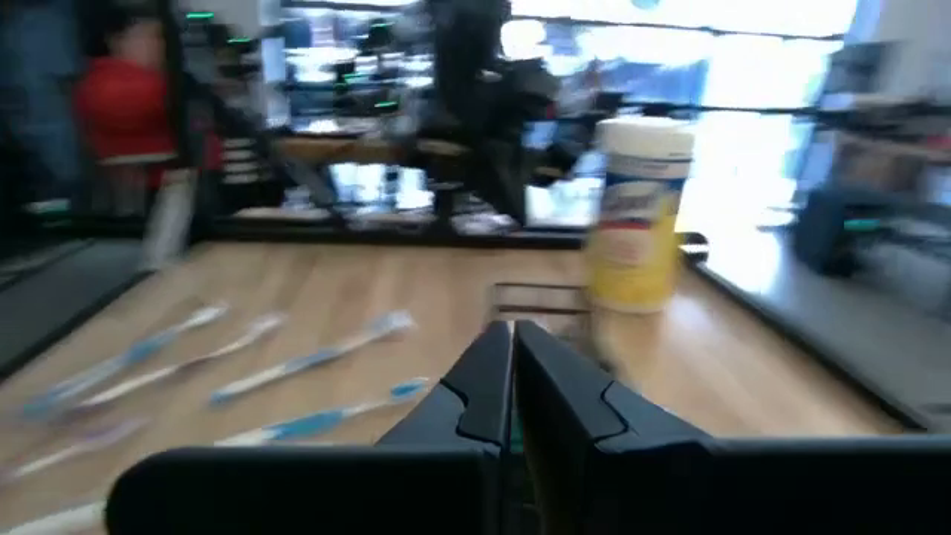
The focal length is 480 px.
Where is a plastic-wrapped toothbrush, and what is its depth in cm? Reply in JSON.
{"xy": [394, 321], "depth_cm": 50.5}
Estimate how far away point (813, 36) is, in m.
4.000
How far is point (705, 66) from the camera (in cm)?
416.0
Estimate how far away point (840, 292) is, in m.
2.714
